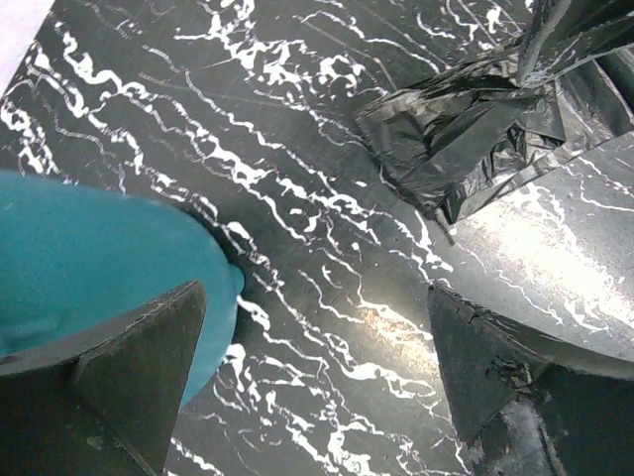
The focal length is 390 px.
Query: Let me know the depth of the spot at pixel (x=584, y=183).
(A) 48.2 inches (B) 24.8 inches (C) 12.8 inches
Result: (C)
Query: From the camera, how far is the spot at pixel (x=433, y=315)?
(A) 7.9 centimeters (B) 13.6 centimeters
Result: (B)
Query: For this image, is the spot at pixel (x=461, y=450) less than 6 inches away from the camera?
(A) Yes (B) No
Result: (B)
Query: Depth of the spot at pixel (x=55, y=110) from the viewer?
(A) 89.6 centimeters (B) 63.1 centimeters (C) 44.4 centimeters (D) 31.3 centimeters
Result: (C)
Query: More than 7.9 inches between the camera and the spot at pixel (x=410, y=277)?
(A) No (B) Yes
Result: (B)
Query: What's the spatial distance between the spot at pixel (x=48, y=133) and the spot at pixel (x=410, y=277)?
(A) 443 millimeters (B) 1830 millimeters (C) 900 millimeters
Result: (A)
